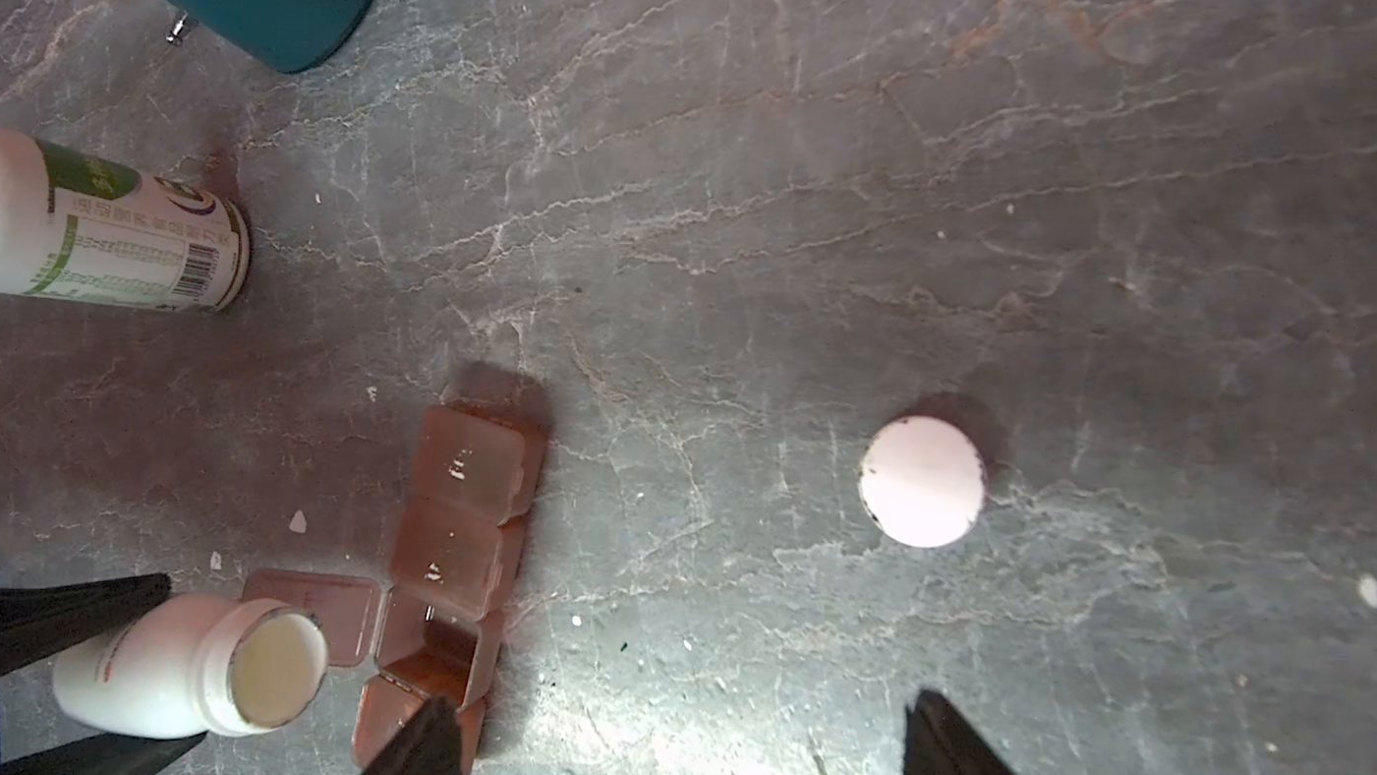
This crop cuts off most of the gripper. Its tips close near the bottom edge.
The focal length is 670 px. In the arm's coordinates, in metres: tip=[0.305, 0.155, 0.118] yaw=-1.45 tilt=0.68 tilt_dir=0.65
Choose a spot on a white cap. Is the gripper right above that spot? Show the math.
White cap: at (924, 473)
Spot straight below the gripper: (807, 585)
Error right in the picture ~ 0.033 m
Error up in the picture ~ 0.031 m
Picture right, in the arm's axes = (cos(yaw), sin(yaw)) = (cos(-1.45), sin(-1.45)) = (0.121, -0.993)
Picture up, in the arm's axes = (-sin(yaw), cos(yaw)) = (0.993, 0.121)
Move = error right * picture right + error up * picture up = 0.033 * (0.121, -0.993) + 0.031 * (0.993, 0.121) = (0.035, -0.029) m
Goal = tip + move = (0.305, 0.155) + (0.035, -0.029) = (0.340, 0.126) m
Length of the move = sqrt(0.035**2 + (-0.029)**2) = 0.045 m
Lined up (within 0.02 m)? 0.045 >= 0.02, so no
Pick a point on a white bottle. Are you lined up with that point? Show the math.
White bottle: at (13, 215)
Spot straight below the gripper: (807, 585)
Error right in the picture ~ -0.225 m
Error up in the picture ~ 0.105 m
Picture right, in the arm's axes = (cos(yaw), sin(yaw)) = (cos(-1.45), sin(-1.45)) = (0.121, -0.993)
Picture up, in the arm's axes = (-sin(yaw), cos(yaw)) = (0.993, 0.121)
Move = error right * picture right + error up * picture up = -0.225 * (0.121, -0.993) + 0.105 * (0.993, 0.121) = (0.077, 0.236) m
Goal = tip + move = (0.305, 0.155) + (0.077, 0.236) = (0.382, 0.391) m
Length of the move = sqrt(0.077**2 + 0.236**2) = 0.248 m
Lined up (within 0.02 m)? 0.248 >= 0.02, so no
